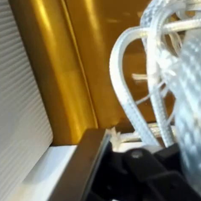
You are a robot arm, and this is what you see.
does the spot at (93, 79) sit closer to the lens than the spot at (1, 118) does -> no
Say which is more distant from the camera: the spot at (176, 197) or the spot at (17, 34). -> the spot at (17, 34)
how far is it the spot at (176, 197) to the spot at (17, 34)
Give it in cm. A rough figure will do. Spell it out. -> thirty-four centimetres
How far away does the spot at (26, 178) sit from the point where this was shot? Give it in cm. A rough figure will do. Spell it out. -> forty-one centimetres
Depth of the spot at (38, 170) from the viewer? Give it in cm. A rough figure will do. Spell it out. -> forty-one centimetres
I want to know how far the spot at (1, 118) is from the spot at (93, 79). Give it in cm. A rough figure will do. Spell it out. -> twelve centimetres
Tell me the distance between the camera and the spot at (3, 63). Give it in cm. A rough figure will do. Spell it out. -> thirty-six centimetres
